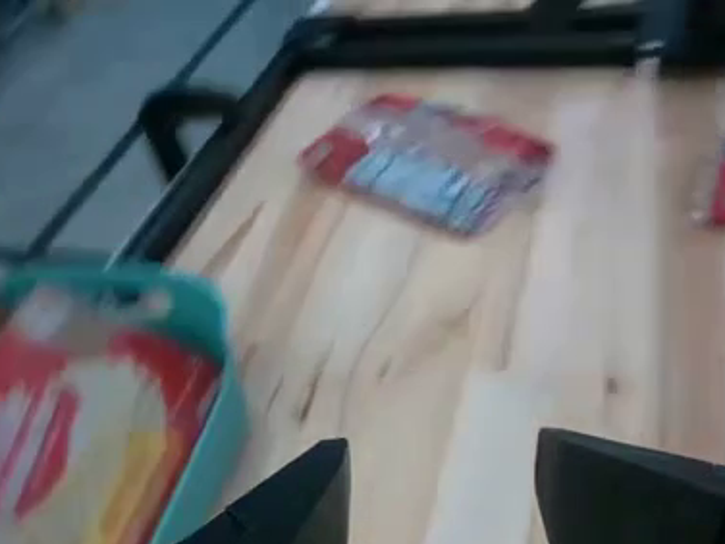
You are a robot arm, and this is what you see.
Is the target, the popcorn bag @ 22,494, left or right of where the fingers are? Left
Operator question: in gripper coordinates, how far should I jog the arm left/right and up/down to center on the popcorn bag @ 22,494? Left by 0.145 m and down by 0.074 m
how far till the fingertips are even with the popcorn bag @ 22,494 0.104 m
